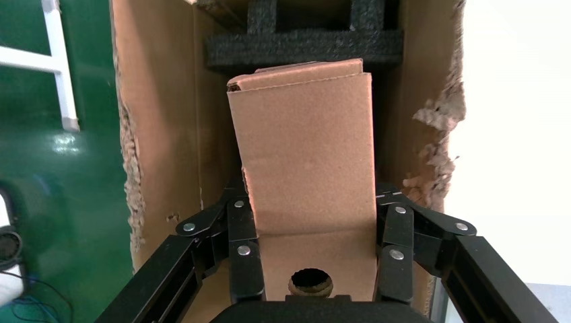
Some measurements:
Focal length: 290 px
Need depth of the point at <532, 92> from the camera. Estimated at 0.408 m.
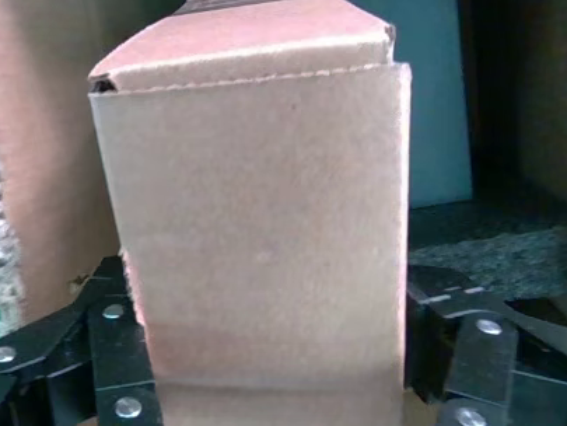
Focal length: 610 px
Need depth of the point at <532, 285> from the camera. Estimated at 0.325 m.
